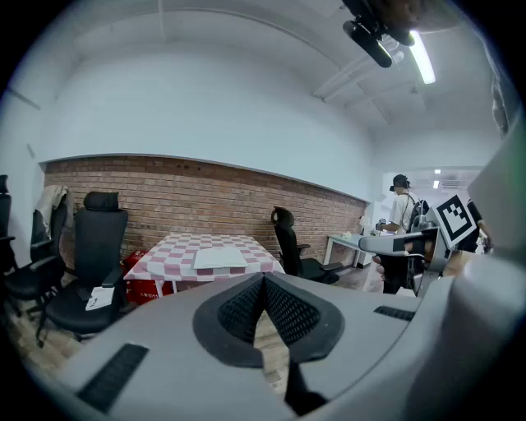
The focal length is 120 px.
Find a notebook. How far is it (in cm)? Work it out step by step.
Position in the image: (218, 259)
Opposite edges: (194, 258), (243, 256)
Apparent span = sqrt((243 - 194)**2 + (258 - 256)**2) = 49 px
Actual span ~ 28.1 cm
Distance from the camera = focal length * actual span / apparent span = 120 * 28.1 / 49 = 68.8 cm
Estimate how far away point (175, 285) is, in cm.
92.4
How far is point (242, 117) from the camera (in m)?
1.03
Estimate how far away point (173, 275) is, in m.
0.52
